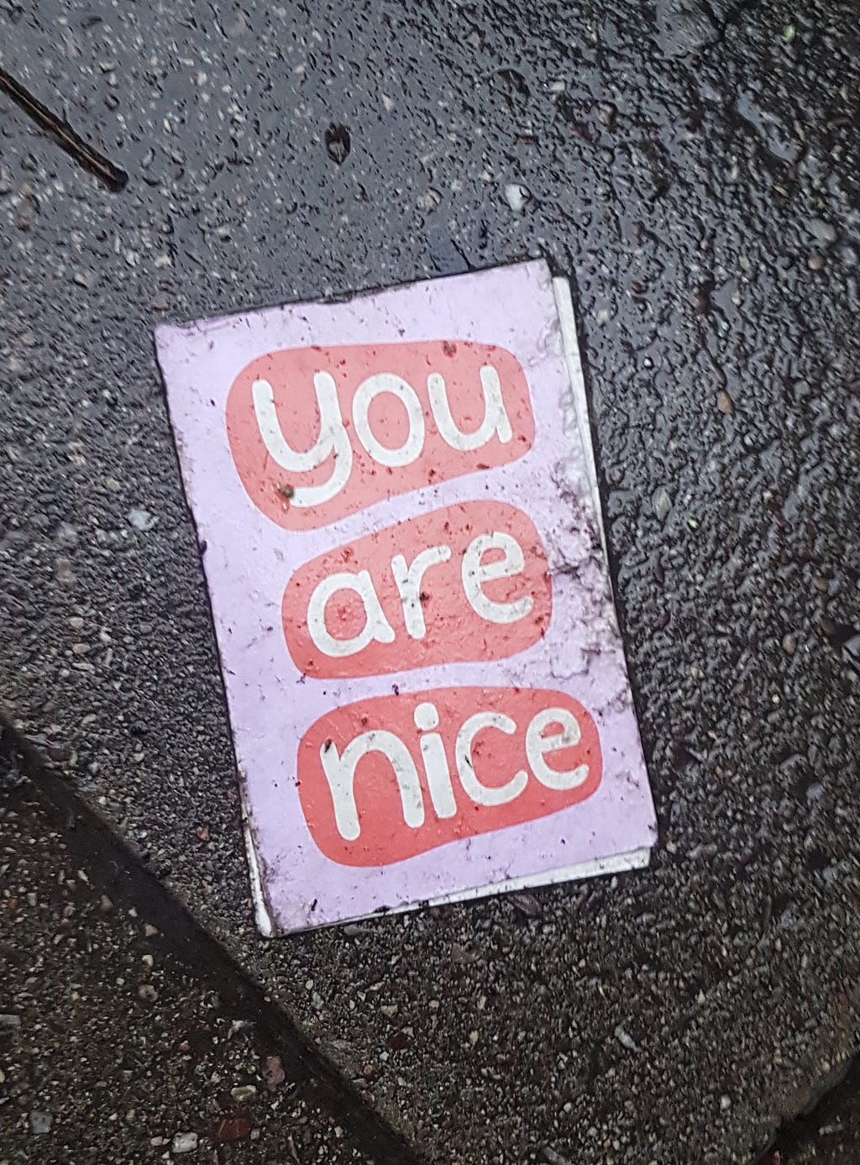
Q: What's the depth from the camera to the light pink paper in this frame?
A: The camera is 0.177 m from the light pink paper.
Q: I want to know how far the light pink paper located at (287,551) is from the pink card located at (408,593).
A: ~0.022 m
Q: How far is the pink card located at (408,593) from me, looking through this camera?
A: The depth is 0.178 m.
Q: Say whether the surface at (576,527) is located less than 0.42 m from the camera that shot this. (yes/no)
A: yes
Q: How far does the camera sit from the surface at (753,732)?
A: About 0.183 m.
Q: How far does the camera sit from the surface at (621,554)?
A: Its depth is about 0.182 m.
